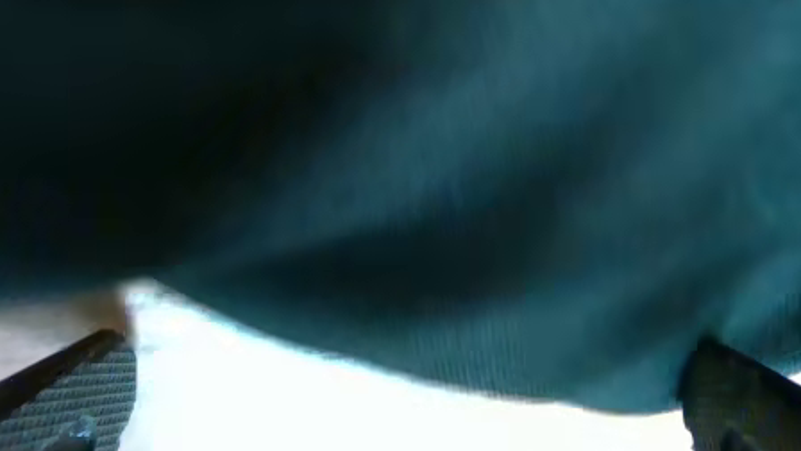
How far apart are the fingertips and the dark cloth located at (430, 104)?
45 mm in a straight line.
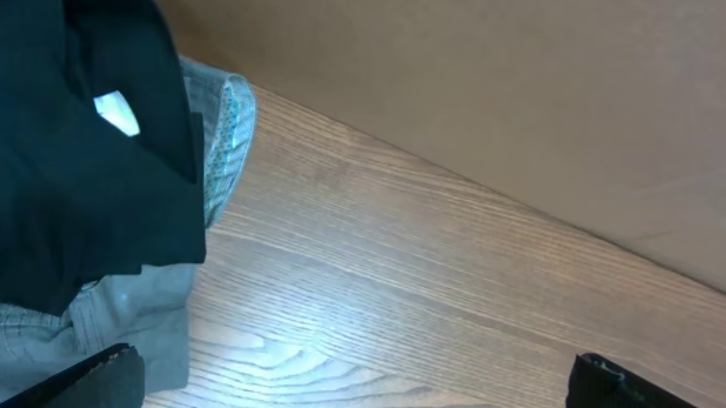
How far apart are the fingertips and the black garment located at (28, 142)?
280 mm in a straight line.
